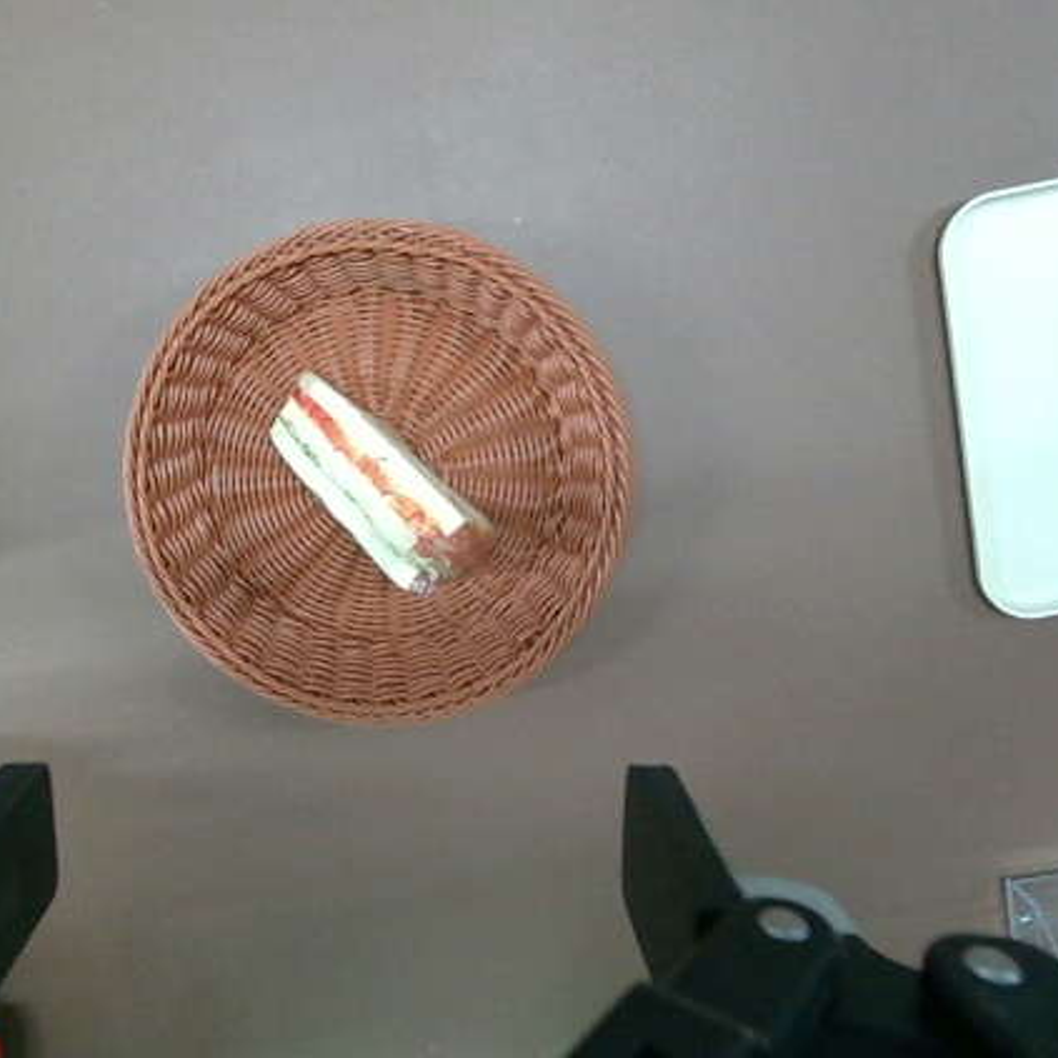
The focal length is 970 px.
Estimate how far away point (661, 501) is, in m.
0.610
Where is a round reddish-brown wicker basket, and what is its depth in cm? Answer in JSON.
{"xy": [188, 534], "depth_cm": 59.4}
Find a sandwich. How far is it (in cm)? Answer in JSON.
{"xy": [376, 483], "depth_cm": 51.7}
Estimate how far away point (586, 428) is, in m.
0.569
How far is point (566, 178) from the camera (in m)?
0.584
